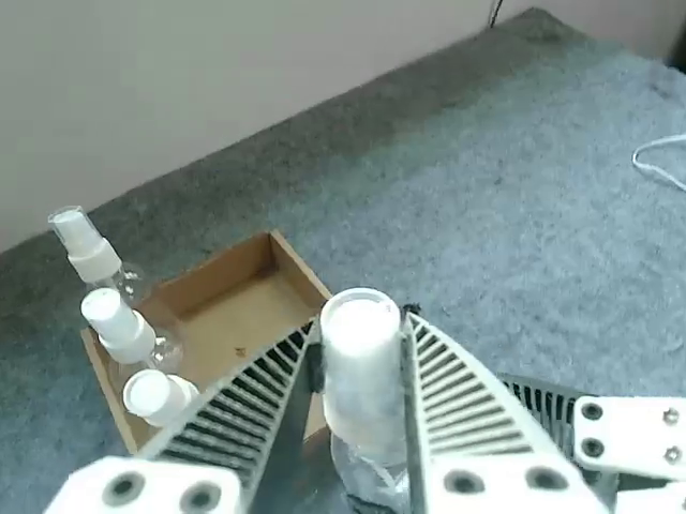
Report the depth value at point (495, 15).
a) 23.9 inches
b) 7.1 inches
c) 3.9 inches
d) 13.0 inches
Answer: a
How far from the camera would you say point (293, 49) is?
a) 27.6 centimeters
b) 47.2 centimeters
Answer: b
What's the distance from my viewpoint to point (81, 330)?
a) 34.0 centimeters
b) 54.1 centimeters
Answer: a
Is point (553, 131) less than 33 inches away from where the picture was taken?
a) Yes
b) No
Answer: a
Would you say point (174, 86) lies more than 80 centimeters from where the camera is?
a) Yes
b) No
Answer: b
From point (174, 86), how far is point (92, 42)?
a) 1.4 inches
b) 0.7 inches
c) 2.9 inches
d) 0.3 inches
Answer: c
